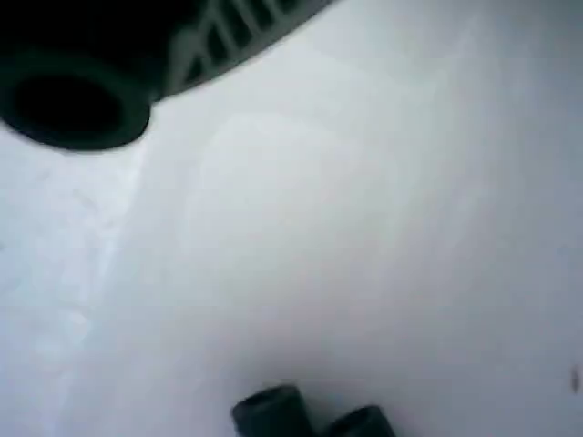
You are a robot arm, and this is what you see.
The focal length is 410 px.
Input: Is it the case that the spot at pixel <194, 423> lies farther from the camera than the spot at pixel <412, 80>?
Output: yep
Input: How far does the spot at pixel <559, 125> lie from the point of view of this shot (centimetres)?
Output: 13
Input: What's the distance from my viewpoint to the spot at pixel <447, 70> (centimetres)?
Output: 13
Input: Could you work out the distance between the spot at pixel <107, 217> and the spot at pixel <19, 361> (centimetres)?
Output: 6
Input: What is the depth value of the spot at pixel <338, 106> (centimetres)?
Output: 13
